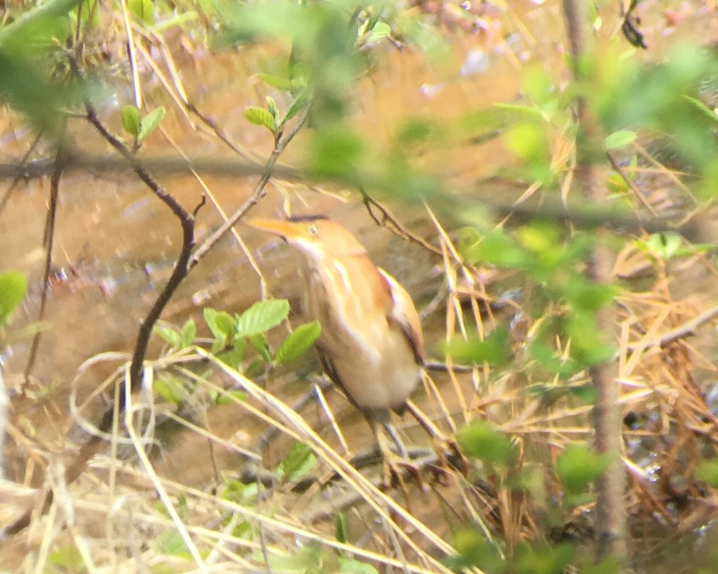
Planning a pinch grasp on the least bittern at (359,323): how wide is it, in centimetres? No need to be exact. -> The least bittern at (359,323) is approximately 9 centimetres in width.
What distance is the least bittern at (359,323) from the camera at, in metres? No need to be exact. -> Seen from the camera, the least bittern at (359,323) lies at a depth of 1.00 metres.
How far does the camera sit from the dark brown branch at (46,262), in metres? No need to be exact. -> Measured from the camera, the dark brown branch at (46,262) is 0.81 metres away.
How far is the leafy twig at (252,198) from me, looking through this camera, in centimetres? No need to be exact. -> The leafy twig at (252,198) appears at a camera distance of 77 centimetres.
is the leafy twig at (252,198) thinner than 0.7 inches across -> yes
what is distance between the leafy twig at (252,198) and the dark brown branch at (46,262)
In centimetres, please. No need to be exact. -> Taking depth into account, the leafy twig at (252,198) and the dark brown branch at (46,262) are 17 centimetres apart.
